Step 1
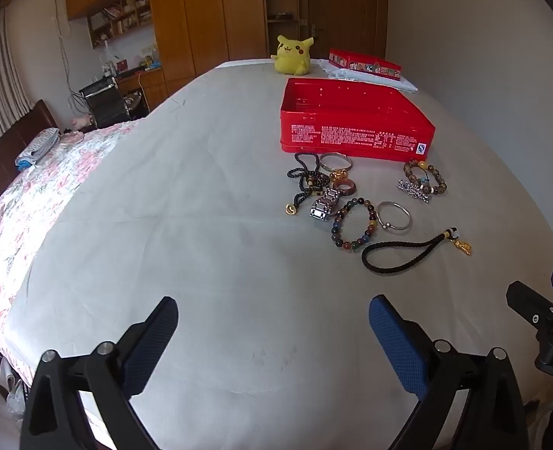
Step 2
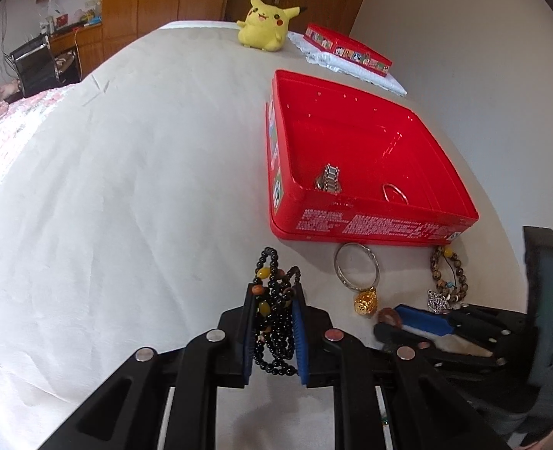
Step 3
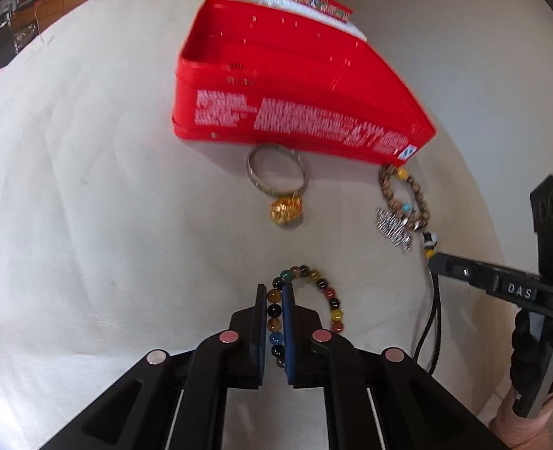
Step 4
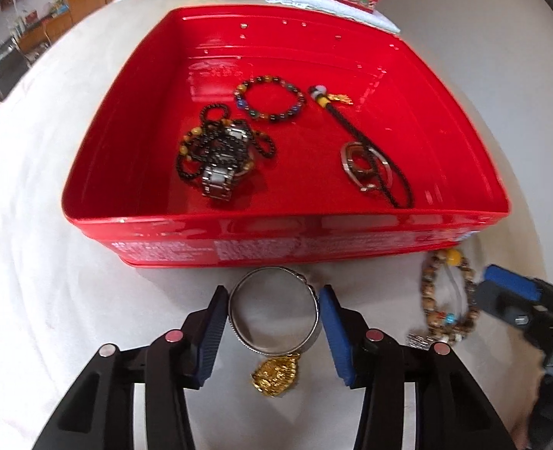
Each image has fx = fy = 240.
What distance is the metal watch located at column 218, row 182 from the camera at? About 5.1 inches
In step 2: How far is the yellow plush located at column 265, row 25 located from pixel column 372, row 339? About 26.1 inches
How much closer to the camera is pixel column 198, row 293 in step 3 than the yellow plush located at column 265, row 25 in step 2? 12.3 inches
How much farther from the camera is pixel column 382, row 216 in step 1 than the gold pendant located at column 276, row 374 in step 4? 5.9 inches
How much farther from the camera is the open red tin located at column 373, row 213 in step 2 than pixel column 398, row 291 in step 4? 1.8 inches
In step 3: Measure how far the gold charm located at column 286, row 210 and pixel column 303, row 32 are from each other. About 11.8 inches
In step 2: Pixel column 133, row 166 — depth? About 8.4 inches
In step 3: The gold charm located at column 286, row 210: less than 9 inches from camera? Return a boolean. True
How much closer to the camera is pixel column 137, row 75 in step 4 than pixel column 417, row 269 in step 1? 3.7 inches
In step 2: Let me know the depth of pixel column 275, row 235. About 8.2 inches
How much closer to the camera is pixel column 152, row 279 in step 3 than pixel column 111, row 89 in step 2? 6.7 inches
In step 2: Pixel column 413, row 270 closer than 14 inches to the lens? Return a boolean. True
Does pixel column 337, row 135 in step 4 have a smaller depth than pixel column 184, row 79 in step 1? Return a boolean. True
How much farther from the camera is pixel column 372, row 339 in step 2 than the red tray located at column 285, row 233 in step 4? 3.6 inches
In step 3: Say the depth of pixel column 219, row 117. About 5.9 inches
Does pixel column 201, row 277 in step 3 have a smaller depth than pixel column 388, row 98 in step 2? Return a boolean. True
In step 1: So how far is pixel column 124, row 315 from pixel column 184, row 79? About 98.5 inches
